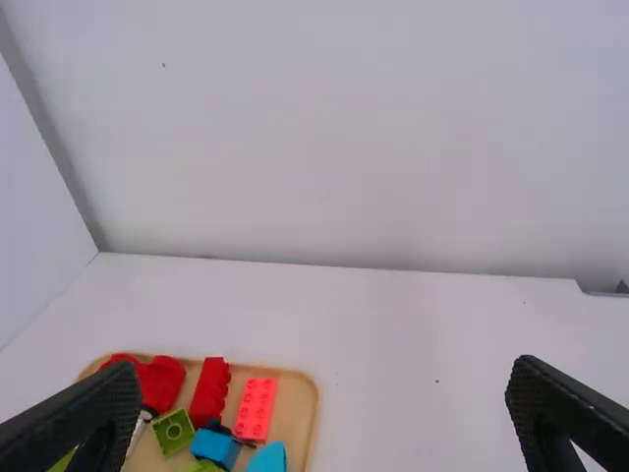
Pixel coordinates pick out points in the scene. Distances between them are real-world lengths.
Determine the distance from point [35, 314] to point [533, 287]. Answer: approximately 26.4 inches
Determine the distance from point [24, 109] to point [443, 444]. Answer: approximately 24.5 inches
Determine the distance from point [166, 122] to point [253, 99]. Answer: approximately 5.0 inches
What's the distance to point [533, 287] from the camera position? Answer: approximately 20.1 inches
What is the depth value of point [24, 109]? Answer: approximately 19.2 inches
